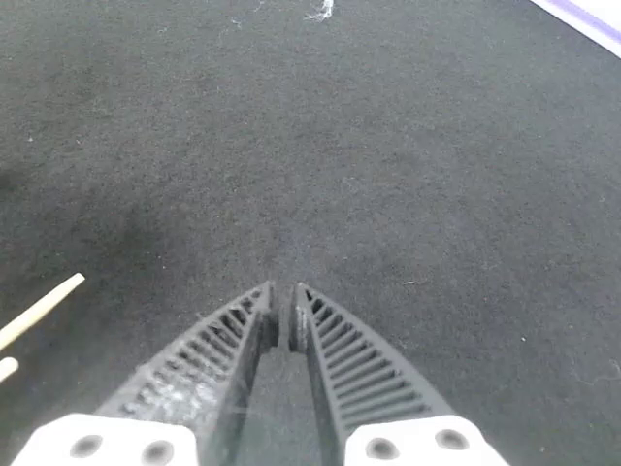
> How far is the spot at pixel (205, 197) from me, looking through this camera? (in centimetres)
That's 21.4 centimetres.
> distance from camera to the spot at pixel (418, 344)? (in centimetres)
I'd say 17.4 centimetres.
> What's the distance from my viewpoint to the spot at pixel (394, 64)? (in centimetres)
Maybe 24.7 centimetres.
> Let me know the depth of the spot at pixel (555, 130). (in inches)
Maybe 8.6 inches.
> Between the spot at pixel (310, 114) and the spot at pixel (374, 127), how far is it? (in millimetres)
Around 34 millimetres.
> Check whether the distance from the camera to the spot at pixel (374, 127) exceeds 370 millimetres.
nope
